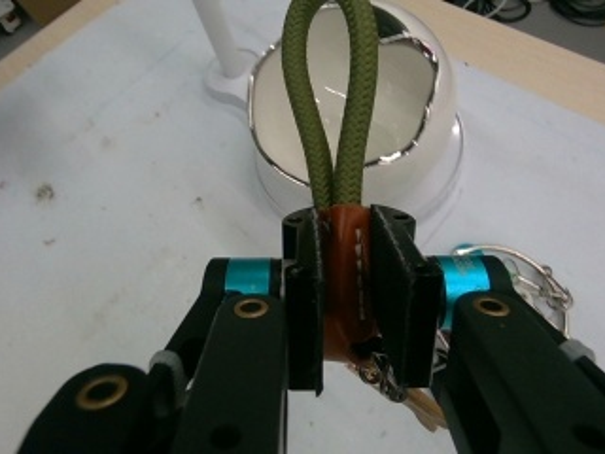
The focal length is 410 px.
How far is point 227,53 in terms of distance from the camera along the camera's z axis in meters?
0.360

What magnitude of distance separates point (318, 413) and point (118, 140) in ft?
0.996

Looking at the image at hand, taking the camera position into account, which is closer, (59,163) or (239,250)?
(239,250)

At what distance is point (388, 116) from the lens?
31.3cm

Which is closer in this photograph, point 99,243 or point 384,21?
point 384,21

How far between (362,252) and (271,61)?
0.723 ft

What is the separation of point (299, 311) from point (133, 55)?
1.498 feet

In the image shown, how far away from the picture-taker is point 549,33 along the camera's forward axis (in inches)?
46.69

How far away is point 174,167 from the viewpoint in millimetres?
365

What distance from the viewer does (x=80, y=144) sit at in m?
0.398

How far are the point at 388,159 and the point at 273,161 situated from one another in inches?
2.98

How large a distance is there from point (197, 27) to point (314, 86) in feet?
0.703

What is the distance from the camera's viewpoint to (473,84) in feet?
1.151

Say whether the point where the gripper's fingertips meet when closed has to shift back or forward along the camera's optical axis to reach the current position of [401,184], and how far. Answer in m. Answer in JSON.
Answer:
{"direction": "forward", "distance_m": 0.139}

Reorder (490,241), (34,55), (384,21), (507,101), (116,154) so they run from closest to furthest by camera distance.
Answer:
(384,21), (490,241), (507,101), (116,154), (34,55)

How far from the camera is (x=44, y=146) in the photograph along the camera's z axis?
15.96 inches

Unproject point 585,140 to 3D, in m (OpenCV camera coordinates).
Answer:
(0.214, -0.065, 0.310)

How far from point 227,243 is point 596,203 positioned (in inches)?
10.61

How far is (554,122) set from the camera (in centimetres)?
32.1

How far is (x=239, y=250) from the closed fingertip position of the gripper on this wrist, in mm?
214

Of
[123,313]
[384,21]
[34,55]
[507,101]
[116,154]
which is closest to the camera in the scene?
[384,21]

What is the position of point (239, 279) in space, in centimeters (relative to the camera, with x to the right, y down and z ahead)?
(-1.3, 1.1, 8.6)

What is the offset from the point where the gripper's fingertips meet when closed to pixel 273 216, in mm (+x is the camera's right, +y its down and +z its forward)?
(-32, -14, 214)

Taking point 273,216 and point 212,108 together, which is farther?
point 212,108

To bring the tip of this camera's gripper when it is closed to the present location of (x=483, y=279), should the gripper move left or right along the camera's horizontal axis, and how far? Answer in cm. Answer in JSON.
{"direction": "right", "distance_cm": 2.7}

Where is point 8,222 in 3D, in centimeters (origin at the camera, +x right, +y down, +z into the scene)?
(-26.7, -0.4, 37.1)

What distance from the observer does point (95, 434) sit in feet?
0.159
